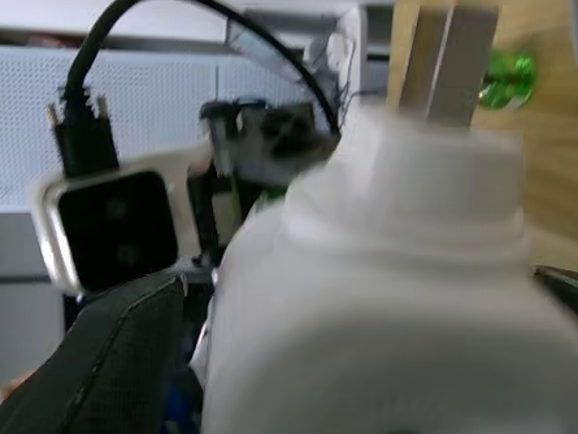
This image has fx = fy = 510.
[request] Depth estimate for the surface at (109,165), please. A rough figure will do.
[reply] That's 19 cm.
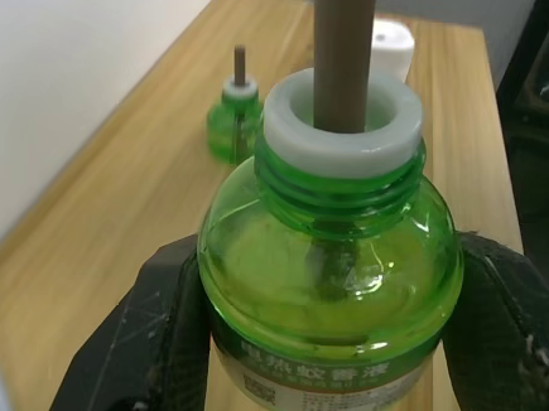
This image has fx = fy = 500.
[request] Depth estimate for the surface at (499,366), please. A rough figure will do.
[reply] That's 7 cm.
